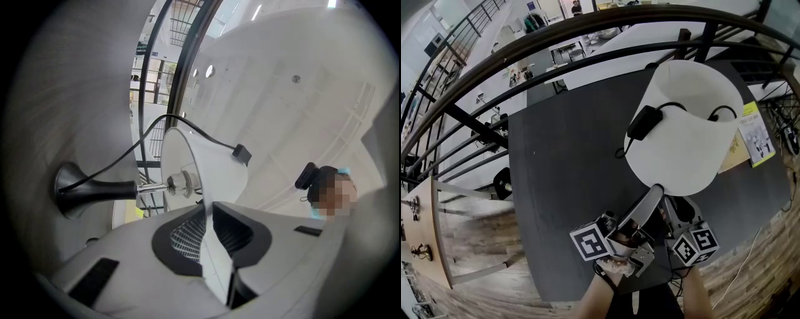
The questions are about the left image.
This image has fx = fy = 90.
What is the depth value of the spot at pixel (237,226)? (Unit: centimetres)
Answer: 6.4
